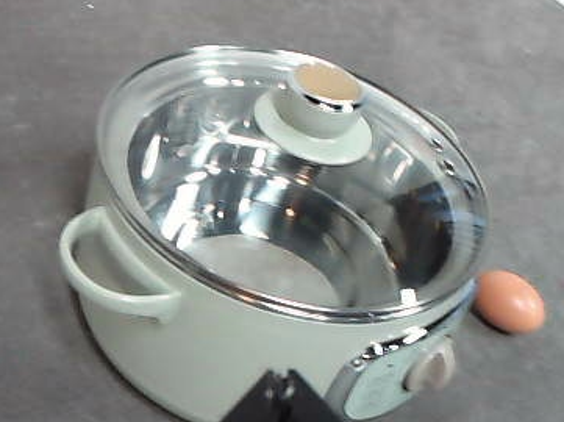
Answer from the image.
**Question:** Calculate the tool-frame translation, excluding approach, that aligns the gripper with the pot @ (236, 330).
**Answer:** left: 0.8 inches and down: 3.4 inches

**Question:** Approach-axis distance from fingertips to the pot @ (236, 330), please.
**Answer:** 7.8 inches

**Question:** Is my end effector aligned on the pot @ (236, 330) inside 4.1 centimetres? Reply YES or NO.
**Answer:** NO

